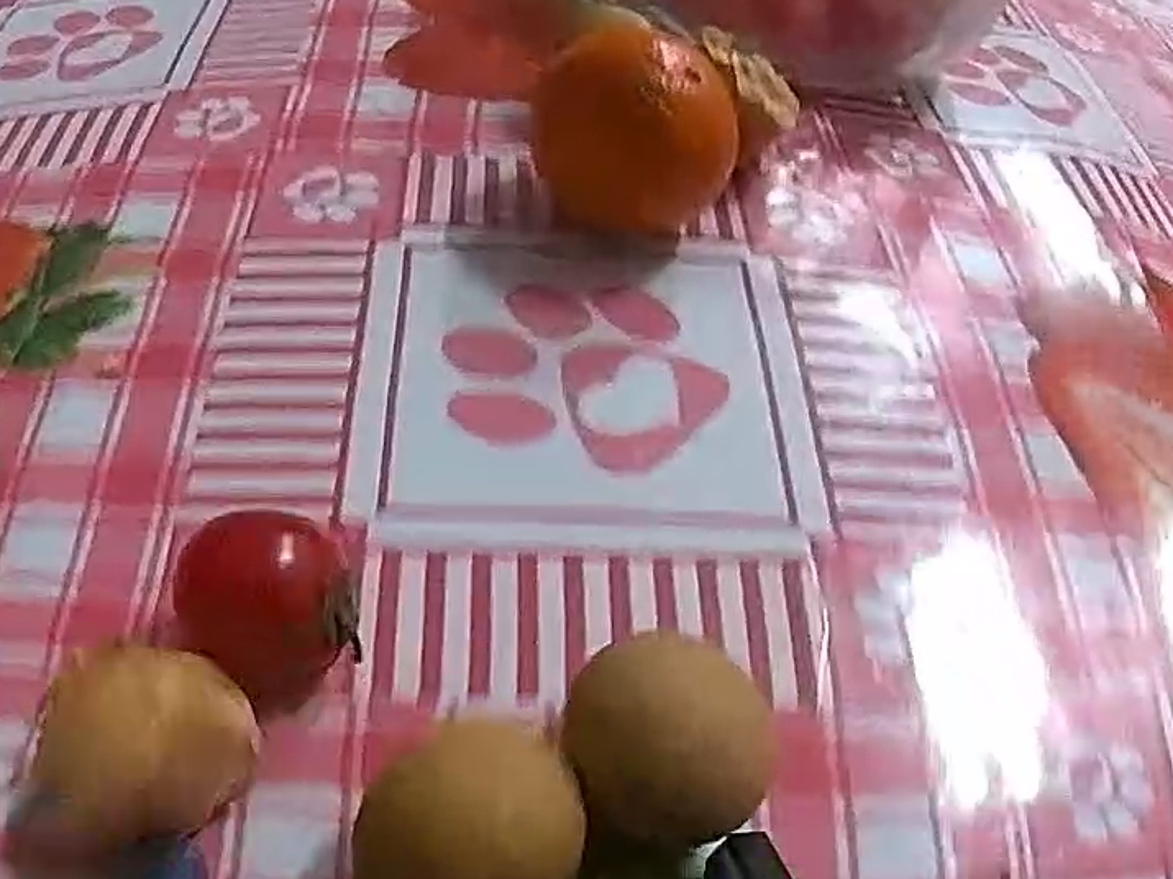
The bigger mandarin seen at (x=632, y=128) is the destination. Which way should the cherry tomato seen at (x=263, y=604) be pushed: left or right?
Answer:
Right
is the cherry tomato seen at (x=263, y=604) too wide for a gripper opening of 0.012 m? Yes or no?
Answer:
Yes
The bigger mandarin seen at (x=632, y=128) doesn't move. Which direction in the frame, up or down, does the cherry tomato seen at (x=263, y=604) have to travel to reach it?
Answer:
Up
